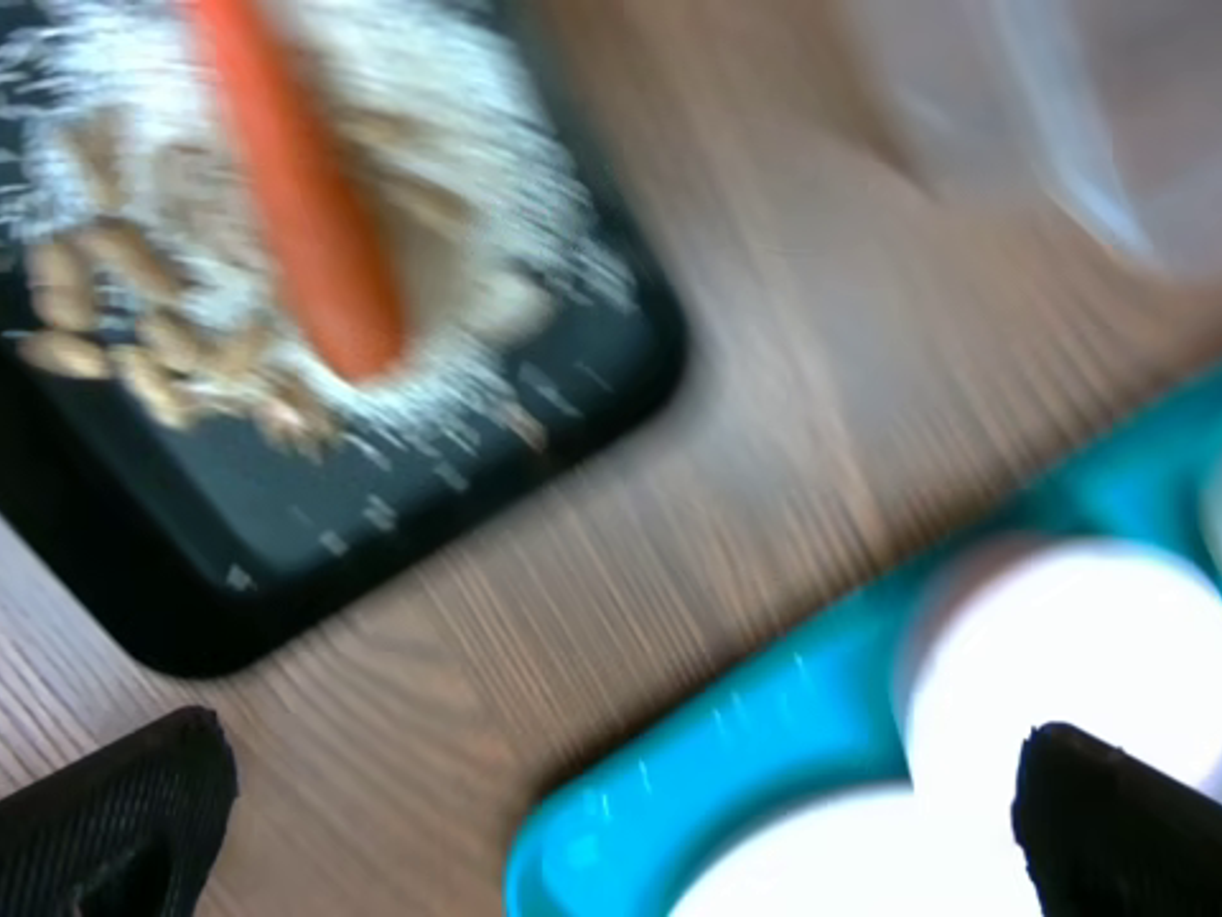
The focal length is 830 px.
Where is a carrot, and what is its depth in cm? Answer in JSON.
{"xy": [322, 233], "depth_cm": 20.8}
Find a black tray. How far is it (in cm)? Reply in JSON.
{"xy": [212, 538], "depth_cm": 26.5}
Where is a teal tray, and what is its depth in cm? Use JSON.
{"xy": [785, 737], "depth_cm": 31.7}
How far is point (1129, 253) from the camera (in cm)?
27.8
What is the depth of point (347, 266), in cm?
21.1
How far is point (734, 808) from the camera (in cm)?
32.5
